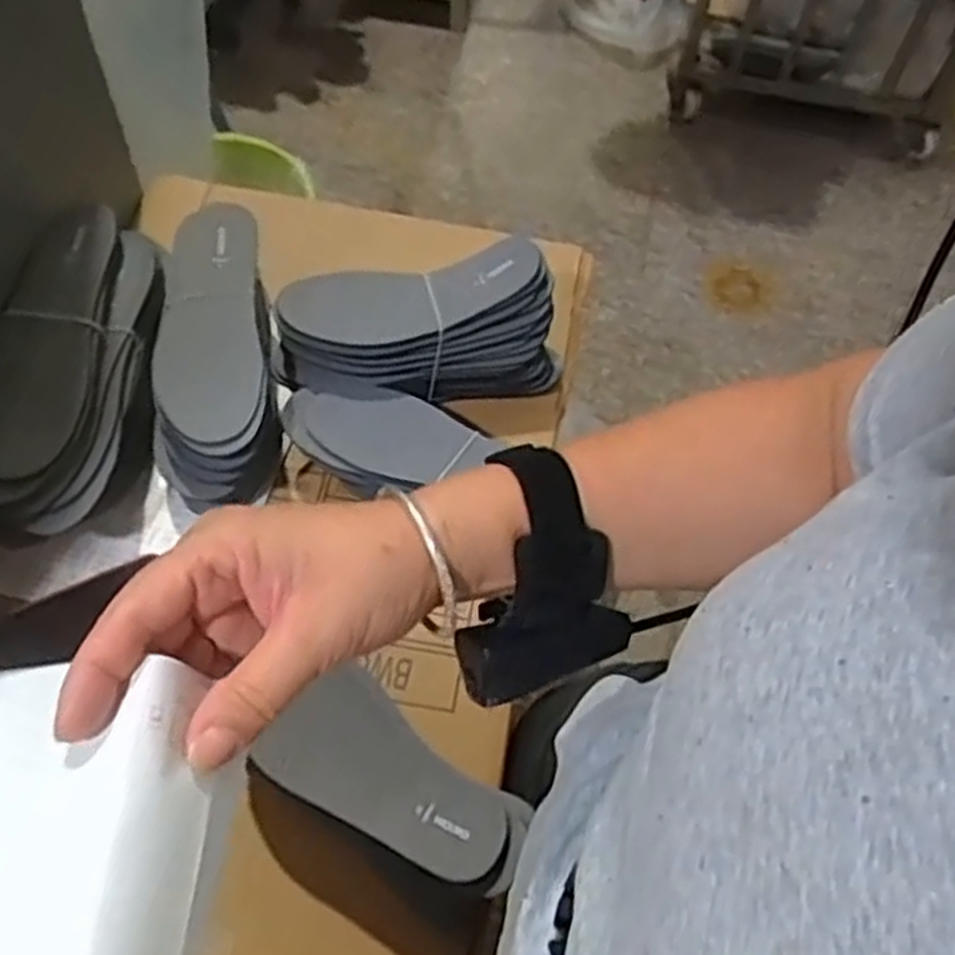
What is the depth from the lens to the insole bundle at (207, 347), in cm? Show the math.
Edge pixels: (193, 214), (224, 505)
Actual size across the line of sight ≈ 24.4 cm
Size in the image = √((224 − 193)² + (505 − 214)²) = 293 px
Focal length ≈ 930 px
Distance = focal length × actual size ÷ size in the image = 930 × 24.4 ÷ 293 = 77.4 cm
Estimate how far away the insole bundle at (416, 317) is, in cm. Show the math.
Edge pixels: (277, 335), (553, 314)
Actual size across the line of sight ≈ 23.2 cm
Size in the image = √((553 − 277)² + (335 − 314)²) = 277 px
Distance = focal length × actual size ÷ size in the image = 930 × 23.2 ÷ 277 = 77.9 cm
